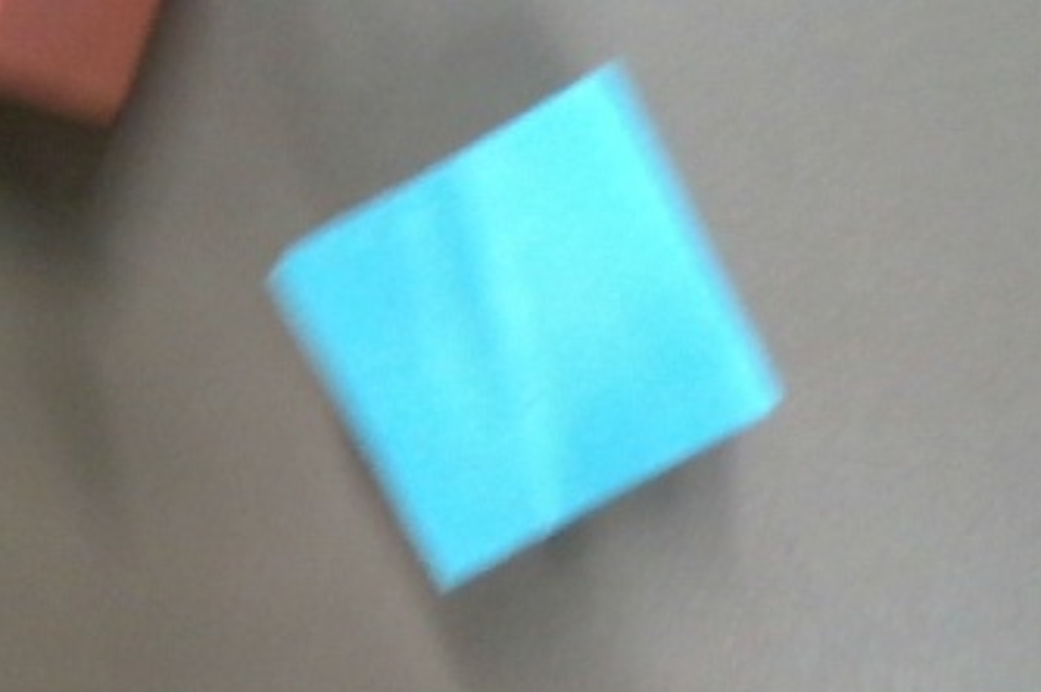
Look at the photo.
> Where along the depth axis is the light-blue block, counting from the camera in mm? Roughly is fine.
~188 millimetres
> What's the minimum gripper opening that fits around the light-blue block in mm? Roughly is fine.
~63 millimetres
